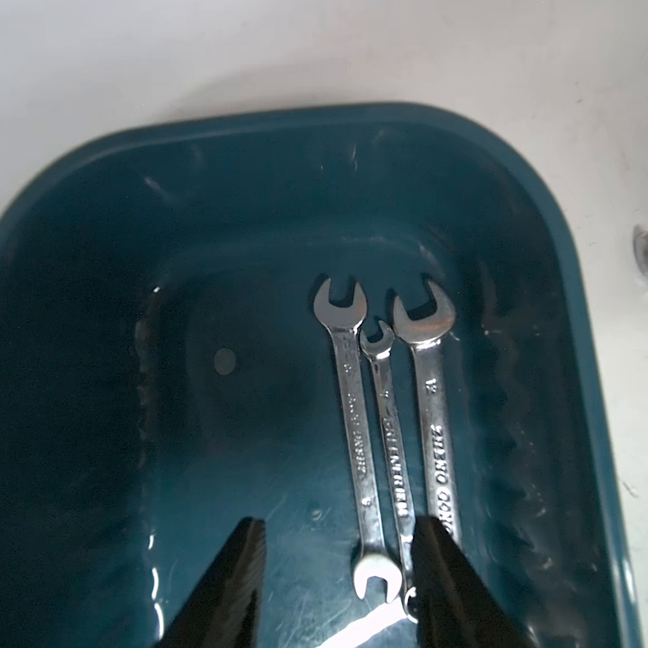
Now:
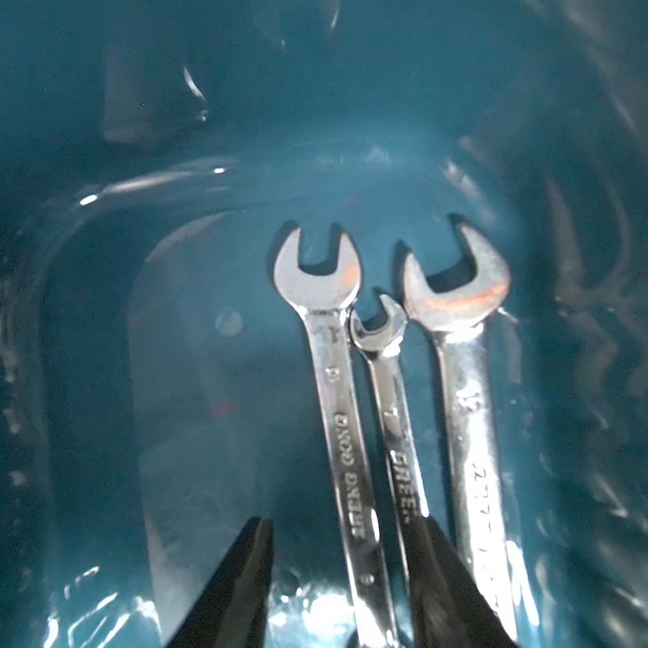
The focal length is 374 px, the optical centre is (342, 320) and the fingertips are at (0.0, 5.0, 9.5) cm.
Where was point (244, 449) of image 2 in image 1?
[288, 417]
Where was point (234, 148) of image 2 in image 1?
[290, 230]
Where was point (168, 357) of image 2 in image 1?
[240, 356]
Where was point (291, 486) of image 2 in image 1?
[319, 439]
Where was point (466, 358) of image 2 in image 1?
[430, 360]
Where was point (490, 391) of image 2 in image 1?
[444, 381]
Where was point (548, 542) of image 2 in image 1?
[477, 475]
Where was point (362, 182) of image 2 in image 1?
[368, 251]
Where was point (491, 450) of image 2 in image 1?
[445, 418]
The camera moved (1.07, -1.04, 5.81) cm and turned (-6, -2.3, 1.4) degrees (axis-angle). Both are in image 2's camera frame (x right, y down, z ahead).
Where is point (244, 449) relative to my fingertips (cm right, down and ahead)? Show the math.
Same point in image 1: (288, 417)
Lens distortion: small
Corrected for the turn = (288, 417) rotated by (6, 2.3, -1.4) degrees = (306, 377)
Shift in y = 377 − 449 = -72 px
Pixels from centre = 377 − 320 = 57 px
Depth = (focal length × move down − pixels from centre × move ahead) / shift = (374 × (-1.04) − 57 × 5.81) / (-72) = (-388.96 − 331.17) / (-72) = -720.13 / (-72) = 10.0 cm
Right of the camera ≈ -2.6 cm
Down from the camera ≈ 3.2 cm
From the fingertips = (right, down, depth) − fingertips = (-2.6, 3.2, 10.0) − (0.0, 5.0, 9.5) = (-2.6, -1.8, 0.5) cm
Would the fingertips close on that exact spot? maybe
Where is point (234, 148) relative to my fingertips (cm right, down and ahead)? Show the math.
Same point in image 1: (290, 230)
Lens distortion: small
Corrected for the turn = (290, 230) rotated by (6, 2.3, -1.4) degrees = (301, 189)
Shift in x = 301 − 234 = 67 px
Pixels from centre = 301 − 342 = -41 px
Depth = (focal length × move right − pixels from centre × move ahead) / shift = (374 × 1.07 − (-41) × 5.81) / 67 = (400.18 − (-238.21)) / 67 = 638.39 / 67 = 9.5 cm
Right of the camera ≈ -2.8 cm
Down from the camera ≈ -4.1 cm
From the fingertips = (right, down, depth) − fingertips = (-2.8, -4.1, 9.5) − (0.0, 5.0, 9.5) = (-2.8, -9.1, 0.0) cm
Would the fingertips close on that exact spot? no
